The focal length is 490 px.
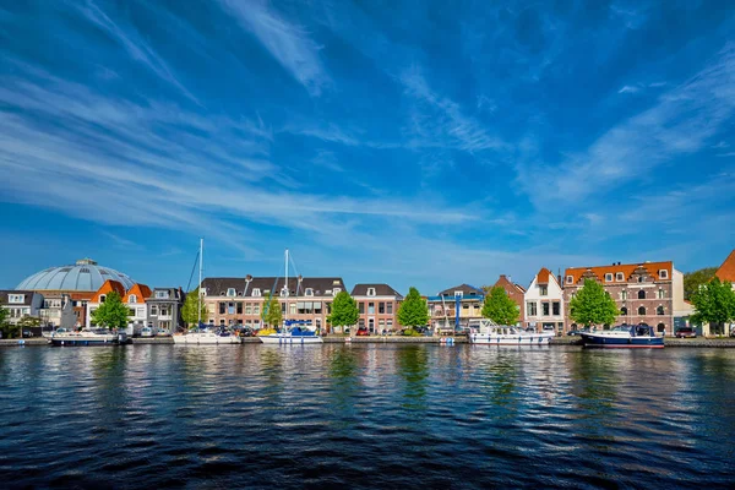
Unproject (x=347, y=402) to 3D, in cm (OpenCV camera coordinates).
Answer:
(-114, 891, 2753)

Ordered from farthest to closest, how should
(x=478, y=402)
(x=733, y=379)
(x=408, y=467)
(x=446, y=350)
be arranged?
(x=446, y=350) > (x=733, y=379) > (x=478, y=402) > (x=408, y=467)

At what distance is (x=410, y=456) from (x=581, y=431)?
8.40m

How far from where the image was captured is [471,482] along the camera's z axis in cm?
1444

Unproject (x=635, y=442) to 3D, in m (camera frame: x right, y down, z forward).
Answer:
(10.42, 7.70, 18.94)

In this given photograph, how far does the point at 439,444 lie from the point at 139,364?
41435 millimetres

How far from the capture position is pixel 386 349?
73.5 metres

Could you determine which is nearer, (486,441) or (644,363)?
(486,441)

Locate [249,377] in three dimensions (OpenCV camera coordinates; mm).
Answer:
(-9382, 10548, 38594)

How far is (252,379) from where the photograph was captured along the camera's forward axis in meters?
37.8

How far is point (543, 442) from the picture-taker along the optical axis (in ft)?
62.0

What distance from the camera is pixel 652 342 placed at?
75750 mm

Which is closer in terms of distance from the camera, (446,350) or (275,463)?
(275,463)

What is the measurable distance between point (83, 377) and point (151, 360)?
15808mm

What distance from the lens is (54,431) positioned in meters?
20.7

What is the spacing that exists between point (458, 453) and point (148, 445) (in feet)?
38.3

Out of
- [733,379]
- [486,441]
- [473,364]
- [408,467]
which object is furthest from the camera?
[473,364]

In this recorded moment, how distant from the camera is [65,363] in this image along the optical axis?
171 ft

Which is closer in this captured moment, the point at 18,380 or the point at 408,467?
the point at 408,467

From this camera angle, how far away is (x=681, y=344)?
78375 mm

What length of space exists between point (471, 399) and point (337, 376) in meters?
14.4

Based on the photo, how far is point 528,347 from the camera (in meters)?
79.4

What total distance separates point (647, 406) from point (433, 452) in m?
15.8
